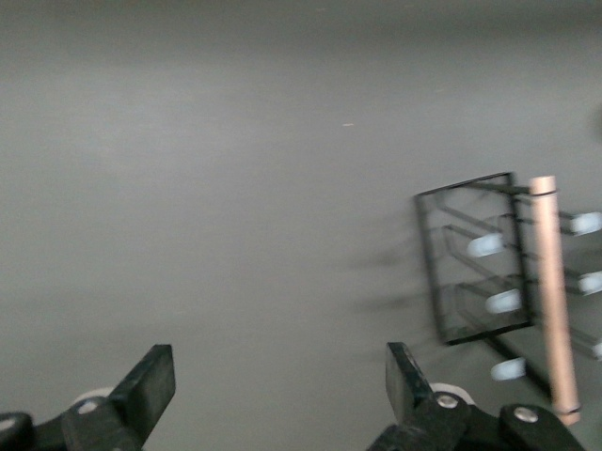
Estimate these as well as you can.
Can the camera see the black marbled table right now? No
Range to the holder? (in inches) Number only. 20.5
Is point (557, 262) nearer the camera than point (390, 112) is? Yes
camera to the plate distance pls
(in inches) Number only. Not in this picture
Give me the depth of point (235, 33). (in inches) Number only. 18.9
